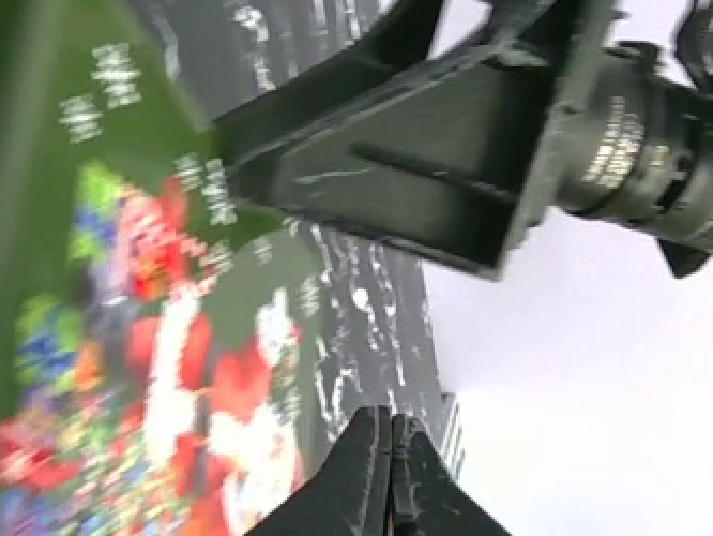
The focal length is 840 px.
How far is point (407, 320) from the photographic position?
2.245ft

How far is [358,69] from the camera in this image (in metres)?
0.318

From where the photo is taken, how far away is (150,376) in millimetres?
186

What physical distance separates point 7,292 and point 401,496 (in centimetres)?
8.3

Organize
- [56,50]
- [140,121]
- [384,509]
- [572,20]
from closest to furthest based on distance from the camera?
[384,509] < [56,50] < [140,121] < [572,20]

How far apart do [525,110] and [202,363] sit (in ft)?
0.378

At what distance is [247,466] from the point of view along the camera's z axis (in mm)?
233

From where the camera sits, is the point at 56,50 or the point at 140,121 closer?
the point at 56,50

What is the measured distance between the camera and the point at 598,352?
31.27 inches

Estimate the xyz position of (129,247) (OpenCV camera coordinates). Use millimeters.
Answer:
(-49, -4, 183)

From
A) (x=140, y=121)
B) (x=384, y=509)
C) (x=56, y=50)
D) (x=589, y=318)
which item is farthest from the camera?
(x=589, y=318)

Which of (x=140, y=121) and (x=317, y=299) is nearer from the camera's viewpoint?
(x=140, y=121)

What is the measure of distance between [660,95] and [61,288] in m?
0.212

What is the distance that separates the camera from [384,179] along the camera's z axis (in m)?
0.239

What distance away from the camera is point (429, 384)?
2.468ft

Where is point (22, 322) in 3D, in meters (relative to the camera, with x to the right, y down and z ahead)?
(-0.058, 0.010, 0.148)

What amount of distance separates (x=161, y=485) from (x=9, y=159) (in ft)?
0.253

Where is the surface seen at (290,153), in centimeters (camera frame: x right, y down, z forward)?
(-1.8, -3.1, 23.1)

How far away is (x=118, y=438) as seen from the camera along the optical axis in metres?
0.172

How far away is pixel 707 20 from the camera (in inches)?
11.71

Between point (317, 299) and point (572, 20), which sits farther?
point (317, 299)

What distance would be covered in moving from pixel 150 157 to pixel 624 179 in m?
0.167

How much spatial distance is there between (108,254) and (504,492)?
2.641 feet
